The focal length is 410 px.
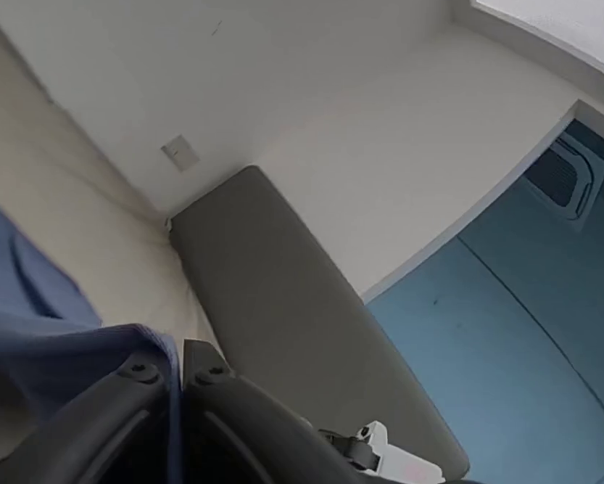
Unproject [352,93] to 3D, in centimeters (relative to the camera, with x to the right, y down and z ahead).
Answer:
(26.7, -70.0, 193.4)

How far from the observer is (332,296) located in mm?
1400

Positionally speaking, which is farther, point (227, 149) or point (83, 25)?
point (227, 149)

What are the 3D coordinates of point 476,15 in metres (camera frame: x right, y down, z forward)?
(0.968, -1.068, 1.819)

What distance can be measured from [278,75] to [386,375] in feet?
4.00

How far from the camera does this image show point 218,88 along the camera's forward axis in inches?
60.33

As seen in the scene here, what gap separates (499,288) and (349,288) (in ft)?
16.29

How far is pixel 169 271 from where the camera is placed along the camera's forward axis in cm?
139.3

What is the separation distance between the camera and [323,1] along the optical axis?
1.51 meters

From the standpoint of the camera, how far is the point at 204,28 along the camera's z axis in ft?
4.34

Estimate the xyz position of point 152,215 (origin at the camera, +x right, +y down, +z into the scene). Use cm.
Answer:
(-61.8, -10.5, 163.8)

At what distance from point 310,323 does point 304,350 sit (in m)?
0.09

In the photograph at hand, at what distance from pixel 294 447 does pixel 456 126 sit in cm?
182.5

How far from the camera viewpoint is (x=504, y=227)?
590.9 cm

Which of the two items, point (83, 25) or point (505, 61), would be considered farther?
point (505, 61)

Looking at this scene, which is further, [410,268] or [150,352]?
[410,268]

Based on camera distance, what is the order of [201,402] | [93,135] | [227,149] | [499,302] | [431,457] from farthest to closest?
[499,302] → [227,149] → [93,135] → [431,457] → [201,402]

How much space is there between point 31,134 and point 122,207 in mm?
465

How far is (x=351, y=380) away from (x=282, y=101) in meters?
1.17

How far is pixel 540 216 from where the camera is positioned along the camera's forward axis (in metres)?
5.77

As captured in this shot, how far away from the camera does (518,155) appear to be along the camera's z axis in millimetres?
1533

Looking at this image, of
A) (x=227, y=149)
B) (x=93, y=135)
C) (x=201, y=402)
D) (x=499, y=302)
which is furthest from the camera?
(x=499, y=302)

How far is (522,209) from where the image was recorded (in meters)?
5.92
